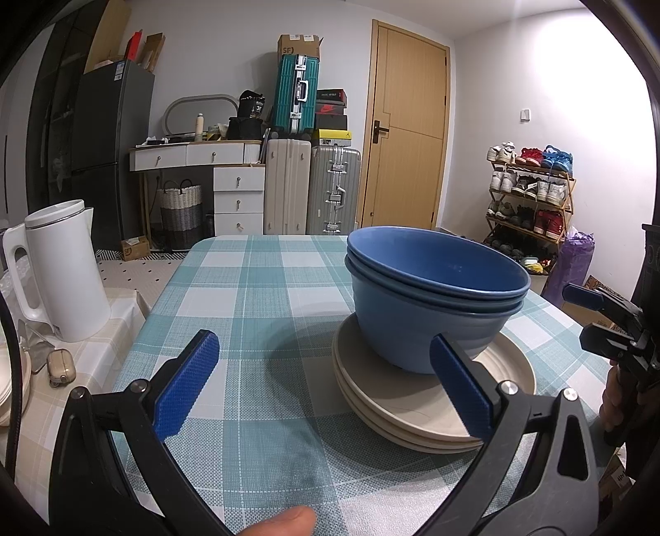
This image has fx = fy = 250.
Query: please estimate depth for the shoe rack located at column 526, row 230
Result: 1.62 m
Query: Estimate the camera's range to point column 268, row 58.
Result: 1.99 m
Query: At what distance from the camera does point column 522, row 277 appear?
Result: 0.20 m
